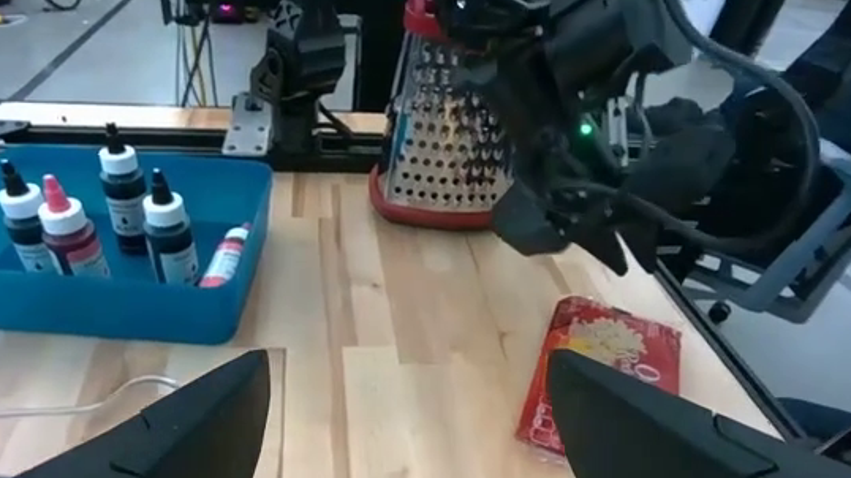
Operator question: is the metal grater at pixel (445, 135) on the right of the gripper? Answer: yes
